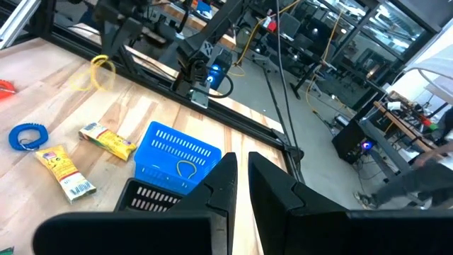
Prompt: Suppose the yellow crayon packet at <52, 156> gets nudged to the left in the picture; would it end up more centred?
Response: No.

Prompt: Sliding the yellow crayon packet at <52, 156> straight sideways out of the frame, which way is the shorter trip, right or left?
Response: Left.

